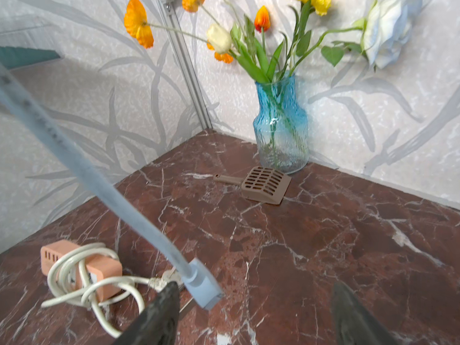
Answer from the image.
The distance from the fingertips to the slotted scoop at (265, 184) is 354 mm.
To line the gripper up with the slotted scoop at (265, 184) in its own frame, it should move 22 mm to the right and 134 mm down.
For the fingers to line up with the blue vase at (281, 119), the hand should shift 56 mm to the right.
